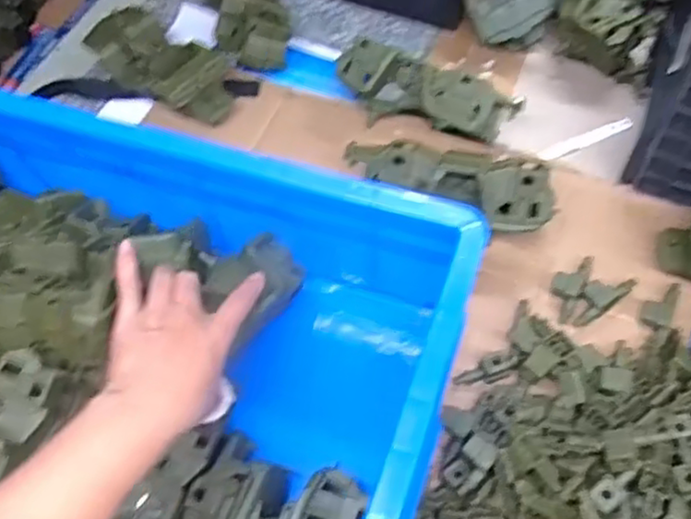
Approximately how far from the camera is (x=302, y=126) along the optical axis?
726 millimetres

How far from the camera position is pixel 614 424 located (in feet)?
1.66

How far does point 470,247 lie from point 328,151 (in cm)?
27.8

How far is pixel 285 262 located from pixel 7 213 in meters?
0.26

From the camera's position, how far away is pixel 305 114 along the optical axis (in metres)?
0.73

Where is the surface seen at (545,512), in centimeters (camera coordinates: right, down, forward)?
(14.2, 18.0, 48.2)

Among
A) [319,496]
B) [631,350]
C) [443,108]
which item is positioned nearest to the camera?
[319,496]

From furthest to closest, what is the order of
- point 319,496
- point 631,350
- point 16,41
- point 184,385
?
point 16,41, point 631,350, point 319,496, point 184,385

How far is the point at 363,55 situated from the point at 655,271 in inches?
13.61

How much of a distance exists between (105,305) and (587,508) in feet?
1.19

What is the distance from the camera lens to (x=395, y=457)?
1.330ft

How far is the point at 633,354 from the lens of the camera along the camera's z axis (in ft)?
1.82

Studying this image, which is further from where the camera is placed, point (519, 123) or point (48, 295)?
point (519, 123)

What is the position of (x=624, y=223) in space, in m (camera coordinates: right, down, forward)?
(0.263, -0.034, 0.636)

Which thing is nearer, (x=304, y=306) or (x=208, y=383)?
(x=208, y=383)

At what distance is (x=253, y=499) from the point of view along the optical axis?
470mm

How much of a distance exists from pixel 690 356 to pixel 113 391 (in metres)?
0.44

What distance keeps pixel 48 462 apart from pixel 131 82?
53.9 cm

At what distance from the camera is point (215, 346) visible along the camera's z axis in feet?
1.42

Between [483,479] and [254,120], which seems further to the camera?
[254,120]

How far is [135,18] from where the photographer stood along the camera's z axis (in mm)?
747

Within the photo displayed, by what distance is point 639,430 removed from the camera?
0.50 metres

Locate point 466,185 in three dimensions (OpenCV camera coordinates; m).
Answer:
(0.106, -0.065, 0.595)
